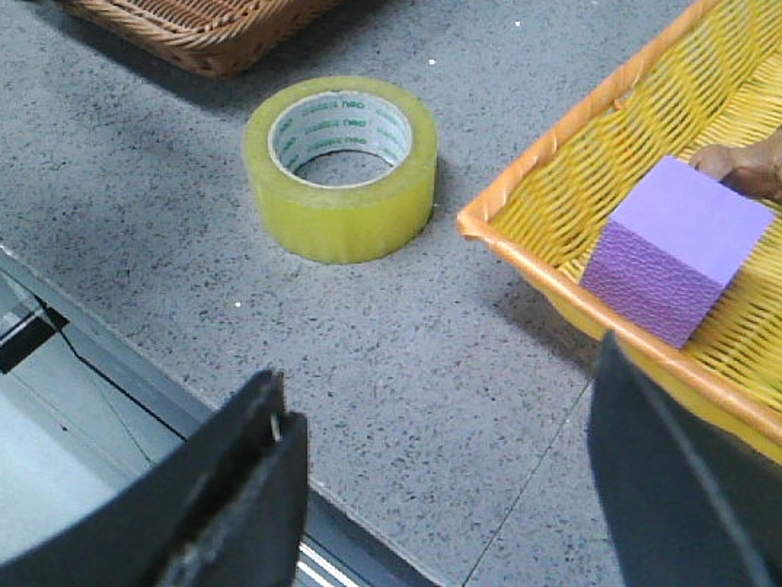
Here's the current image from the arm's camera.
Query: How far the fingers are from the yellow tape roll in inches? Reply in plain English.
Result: The gap from the gripper tips to the yellow tape roll is around 10.7 inches.
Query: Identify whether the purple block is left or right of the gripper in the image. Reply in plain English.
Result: With the gripper as reference, the purple block sits to the right.
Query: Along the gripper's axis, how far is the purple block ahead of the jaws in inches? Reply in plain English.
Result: The approach depth from the fingertips to the purple block is about 8.4 inches.
